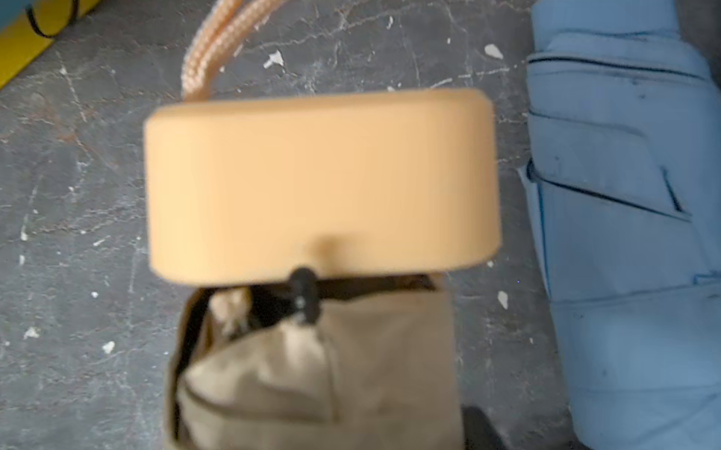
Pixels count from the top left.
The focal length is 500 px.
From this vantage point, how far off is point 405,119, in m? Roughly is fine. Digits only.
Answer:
0.06
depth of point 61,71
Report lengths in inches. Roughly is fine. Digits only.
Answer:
11
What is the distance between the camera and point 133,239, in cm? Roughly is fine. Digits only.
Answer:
27
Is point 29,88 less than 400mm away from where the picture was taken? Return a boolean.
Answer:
true
